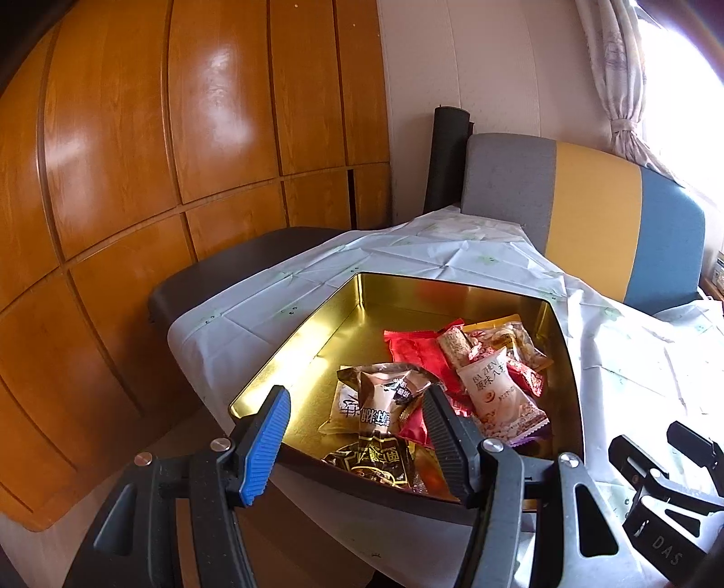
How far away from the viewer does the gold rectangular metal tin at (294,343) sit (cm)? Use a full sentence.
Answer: The gold rectangular metal tin at (294,343) is at a depth of 28.0 centimetres.
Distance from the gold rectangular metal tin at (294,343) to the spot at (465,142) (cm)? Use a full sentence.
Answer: The distance of the spot at (465,142) from the gold rectangular metal tin at (294,343) is about 119.2 centimetres.
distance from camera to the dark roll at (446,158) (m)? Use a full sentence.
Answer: In camera coordinates, the dark roll at (446,158) has a depth of 1.027 metres.
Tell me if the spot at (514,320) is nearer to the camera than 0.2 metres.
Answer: no
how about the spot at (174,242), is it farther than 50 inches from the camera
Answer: no
